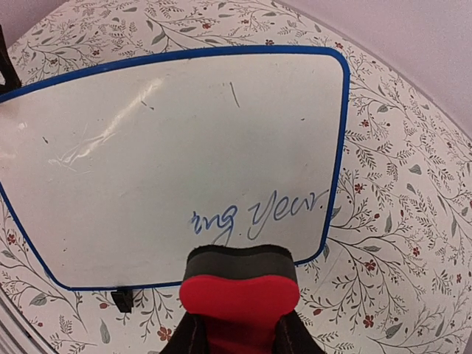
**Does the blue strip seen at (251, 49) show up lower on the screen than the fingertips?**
No.

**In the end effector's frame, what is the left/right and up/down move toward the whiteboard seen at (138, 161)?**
Left: 7.0 centimetres; up: 2.5 centimetres.

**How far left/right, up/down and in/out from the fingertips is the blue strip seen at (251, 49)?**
Right: 0.8 centimetres; up: 9.7 centimetres; forward: 10.2 centimetres.

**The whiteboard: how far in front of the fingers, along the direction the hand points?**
9.3 centimetres.

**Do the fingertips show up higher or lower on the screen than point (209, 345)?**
Higher.

